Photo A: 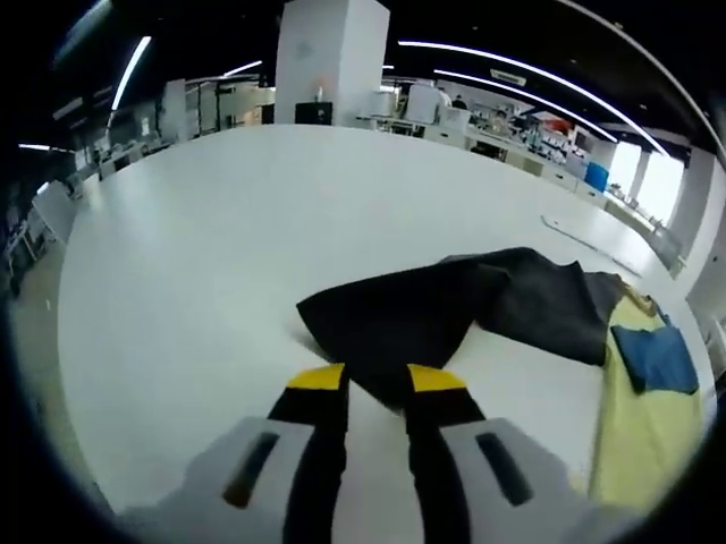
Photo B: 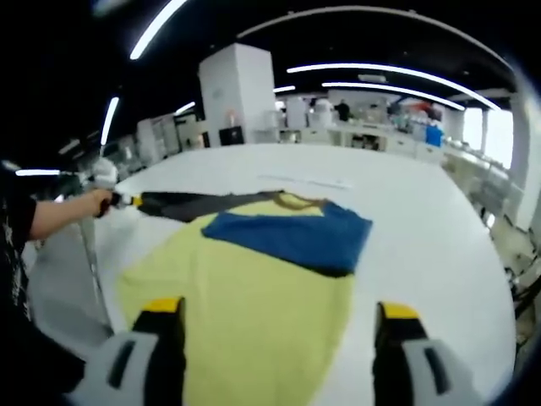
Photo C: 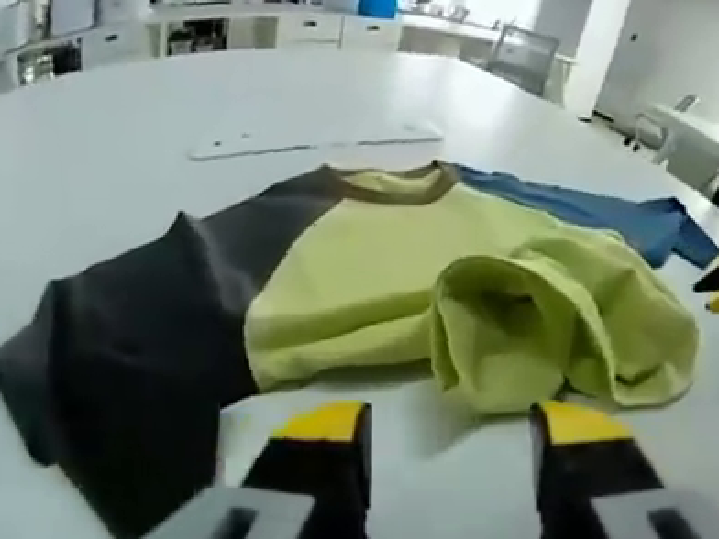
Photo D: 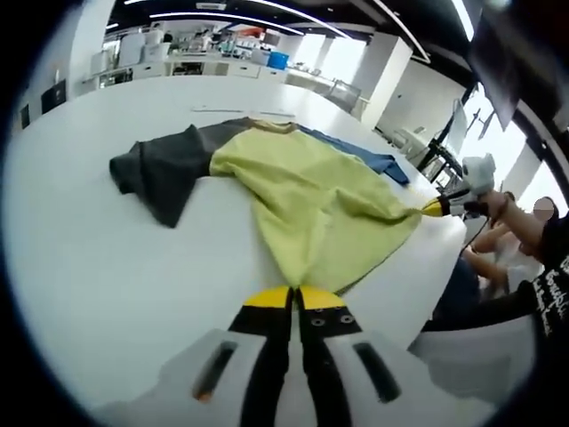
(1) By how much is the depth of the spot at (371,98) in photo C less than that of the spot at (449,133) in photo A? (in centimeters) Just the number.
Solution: 141.8
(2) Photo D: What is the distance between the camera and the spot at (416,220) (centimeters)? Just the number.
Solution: 31.9
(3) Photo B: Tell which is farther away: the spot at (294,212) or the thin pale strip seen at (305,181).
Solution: thin pale strip seen at (305,181)
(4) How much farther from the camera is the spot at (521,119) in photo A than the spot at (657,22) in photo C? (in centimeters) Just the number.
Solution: 125.0
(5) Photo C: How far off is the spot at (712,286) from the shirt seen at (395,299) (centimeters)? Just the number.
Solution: 23.7
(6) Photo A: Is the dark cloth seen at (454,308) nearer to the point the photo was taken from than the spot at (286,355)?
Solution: no
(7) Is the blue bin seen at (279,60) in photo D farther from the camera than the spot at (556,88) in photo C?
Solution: no
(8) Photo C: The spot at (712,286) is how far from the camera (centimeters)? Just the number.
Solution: 19.8
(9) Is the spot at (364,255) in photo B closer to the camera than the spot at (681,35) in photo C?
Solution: yes
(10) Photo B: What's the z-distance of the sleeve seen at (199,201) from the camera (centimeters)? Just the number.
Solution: 46.0
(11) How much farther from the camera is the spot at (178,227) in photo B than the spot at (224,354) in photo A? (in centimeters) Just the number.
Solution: 25.3
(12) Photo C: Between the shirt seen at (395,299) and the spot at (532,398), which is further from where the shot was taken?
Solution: shirt seen at (395,299)
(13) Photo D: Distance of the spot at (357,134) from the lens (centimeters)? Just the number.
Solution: 60.7
